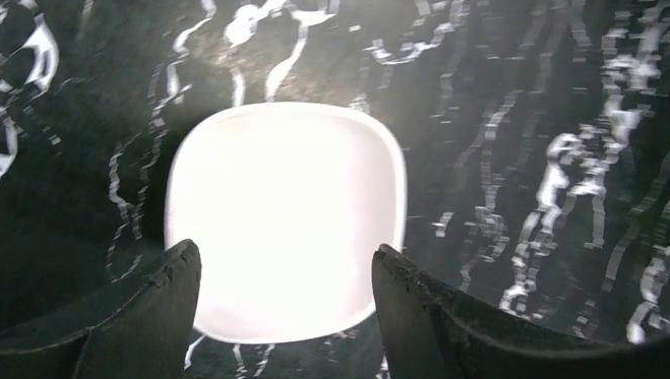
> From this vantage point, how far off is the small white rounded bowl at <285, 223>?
roughly 19.0 cm
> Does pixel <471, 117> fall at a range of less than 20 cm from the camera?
no
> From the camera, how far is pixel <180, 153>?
roughly 16.1 cm
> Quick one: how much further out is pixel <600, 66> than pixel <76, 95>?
roughly 11.3 cm
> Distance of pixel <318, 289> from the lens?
roughly 19.7 cm
